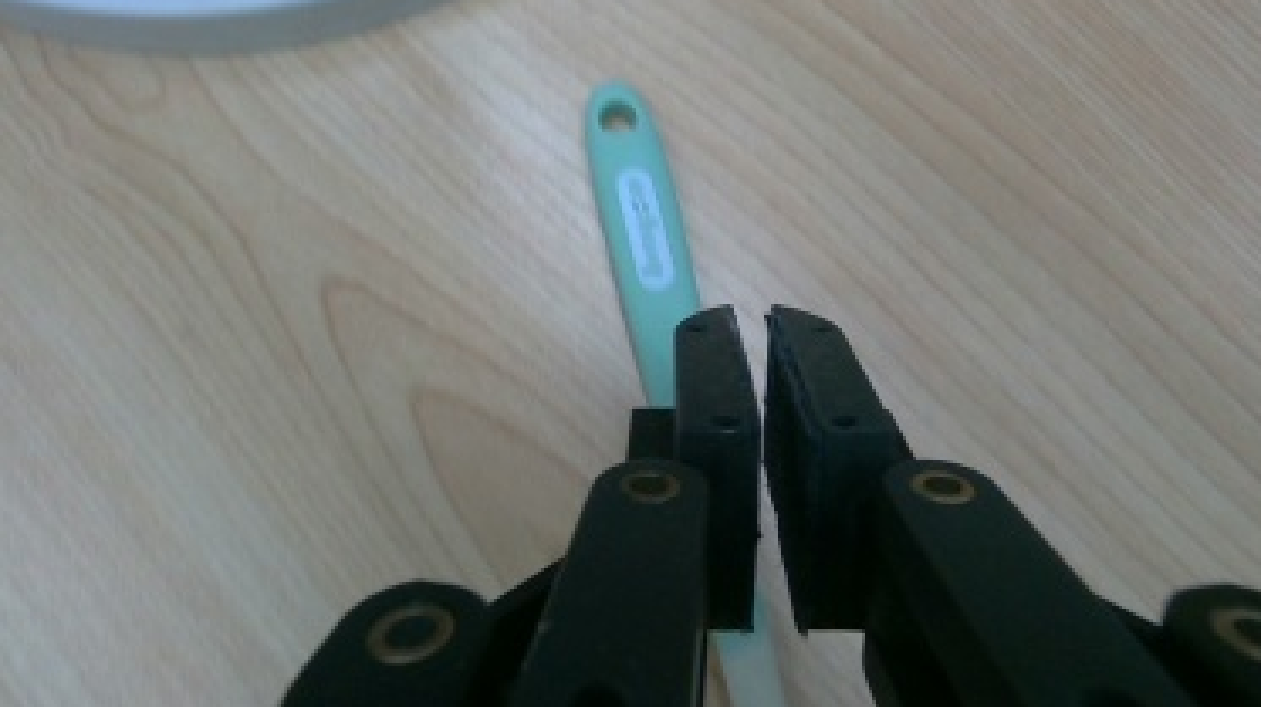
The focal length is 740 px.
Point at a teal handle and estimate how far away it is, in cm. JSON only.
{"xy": [637, 201], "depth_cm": 14.6}
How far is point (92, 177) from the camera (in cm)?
14.5
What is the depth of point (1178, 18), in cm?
16.9
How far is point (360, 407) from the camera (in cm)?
13.7
